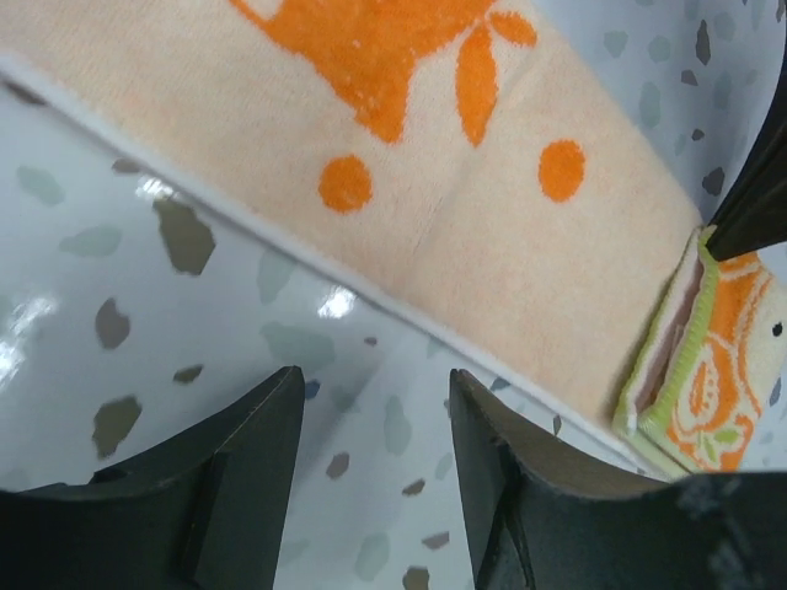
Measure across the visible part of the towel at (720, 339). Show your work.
Physical size ≈ 12.8 cm
Edge pixels: (662, 470), (757, 256)
Apparent size = sqrt((757 - 662)^2 + (470 - 256)^2) = 234 px
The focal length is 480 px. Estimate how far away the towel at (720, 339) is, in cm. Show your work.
Distance from the camera = focal length * physical size / apparent size = 480 * 12.8 / 234 = 26.3 cm
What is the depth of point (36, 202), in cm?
12.4
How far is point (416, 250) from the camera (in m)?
0.173
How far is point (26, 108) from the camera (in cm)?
12.1
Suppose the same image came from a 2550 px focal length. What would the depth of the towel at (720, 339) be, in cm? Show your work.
Distance from the camera = focal length * physical size / apparent size = 2550 * 12.8 / 234 = 139.5 cm
